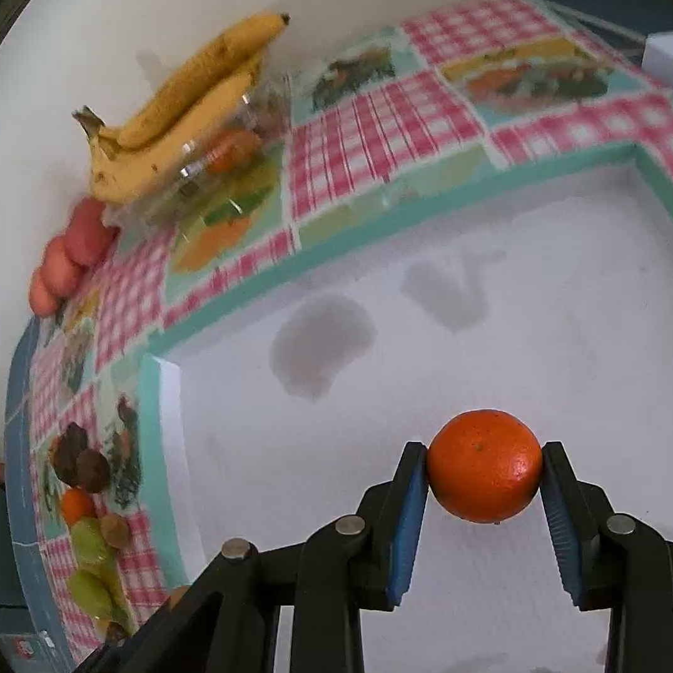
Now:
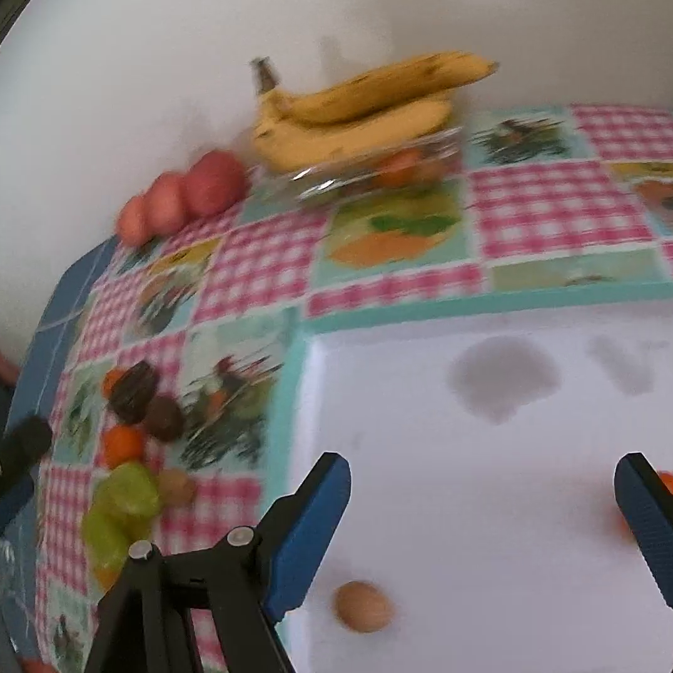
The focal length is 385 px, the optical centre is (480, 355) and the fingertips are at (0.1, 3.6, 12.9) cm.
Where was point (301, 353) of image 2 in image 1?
[155, 377]
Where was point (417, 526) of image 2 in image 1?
[271, 521]
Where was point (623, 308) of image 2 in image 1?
[438, 224]
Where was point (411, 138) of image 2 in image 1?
[215, 124]
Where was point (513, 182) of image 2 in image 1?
[332, 124]
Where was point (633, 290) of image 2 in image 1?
[443, 200]
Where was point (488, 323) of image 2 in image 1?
[297, 290]
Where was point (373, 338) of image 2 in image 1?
[209, 340]
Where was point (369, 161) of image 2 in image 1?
[192, 160]
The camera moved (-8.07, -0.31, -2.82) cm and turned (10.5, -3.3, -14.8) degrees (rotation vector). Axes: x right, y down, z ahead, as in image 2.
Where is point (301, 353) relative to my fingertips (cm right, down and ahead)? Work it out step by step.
Same point in image 1: (155, 377)
Lens distortion: too large to triangulate
Estimated depth ≈ 20.3 cm
Right of the camera ≈ -10.2 cm
Down from the camera ≈ -0.1 cm
From the fingertips = (right, down, depth) - fingertips = (-10.2, -0.1, 20.3) - (0.1, 3.6, 12.9) = (-10.3, -3.7, 7.4) cm
If I closed now, would that point be between the fingertips? no
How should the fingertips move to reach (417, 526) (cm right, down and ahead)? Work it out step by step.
Same point in image 1: (271, 521)
Lens distortion: too large to triangulate
Estimated depth ≈ 17.2 cm
Right of the camera ≈ -3.0 cm
Down from the camera ≈ 8.3 cm
From the fingertips = (right, down, depth) - fingertips = (-3.0, 8.3, 17.2) - (0.1, 3.6, 12.9) = (-3.1, 4.7, 4.3) cm
If I closed now, would that point be between the fingertips? no
